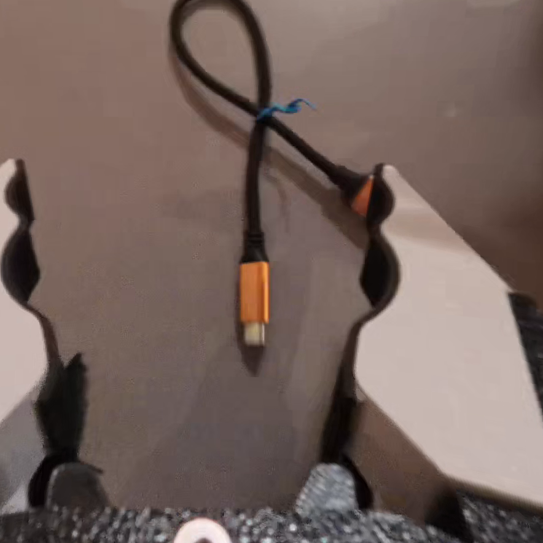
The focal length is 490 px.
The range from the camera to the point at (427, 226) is 11.0 centimetres.
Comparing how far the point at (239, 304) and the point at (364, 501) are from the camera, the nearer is the point at (364, 501).
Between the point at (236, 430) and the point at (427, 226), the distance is 9.9 centimetres.
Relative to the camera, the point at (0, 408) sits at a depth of 6.5 centimetres.
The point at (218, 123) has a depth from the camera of 19.2 centimetres.
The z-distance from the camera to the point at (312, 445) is 17.3 centimetres.
